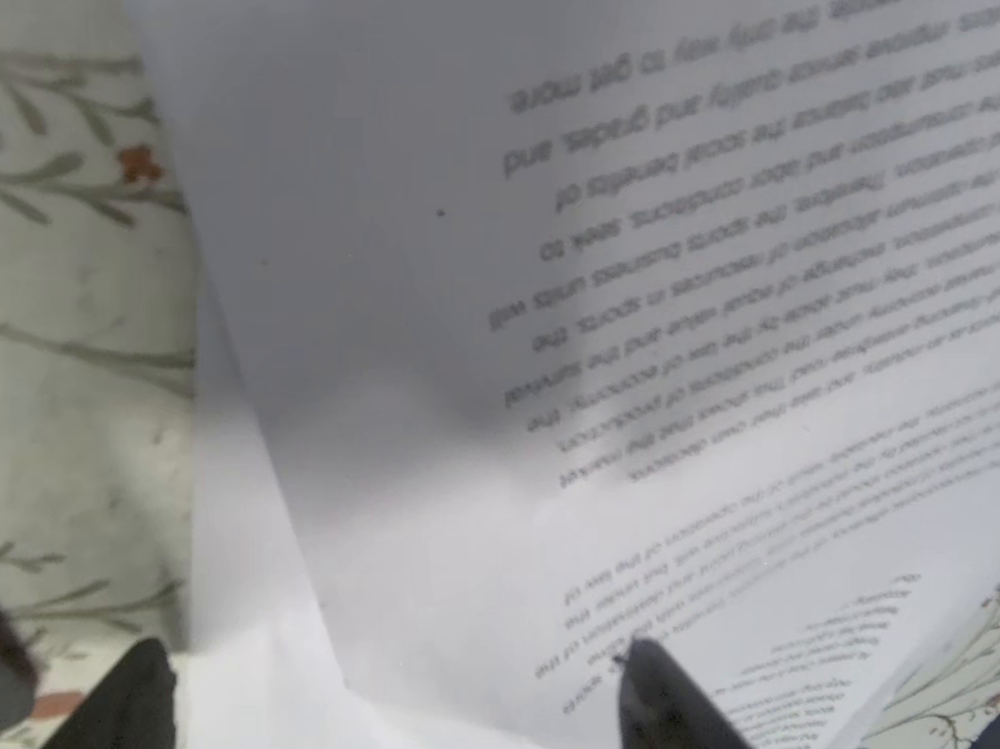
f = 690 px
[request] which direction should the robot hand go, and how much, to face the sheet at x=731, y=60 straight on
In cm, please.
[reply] 4.0 cm right, 7.3 cm up.
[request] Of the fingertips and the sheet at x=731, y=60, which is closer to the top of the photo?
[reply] The sheet at x=731, y=60.
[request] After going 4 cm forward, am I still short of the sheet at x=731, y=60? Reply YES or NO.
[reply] NO.
